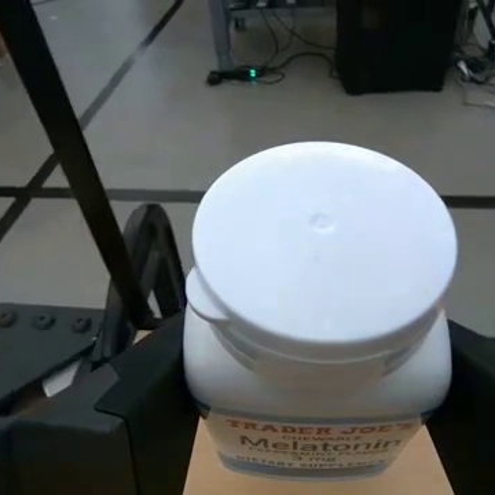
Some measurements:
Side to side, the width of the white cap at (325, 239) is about four centimetres.
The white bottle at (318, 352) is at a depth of six centimetres.
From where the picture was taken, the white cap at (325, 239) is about seven centimetres away.
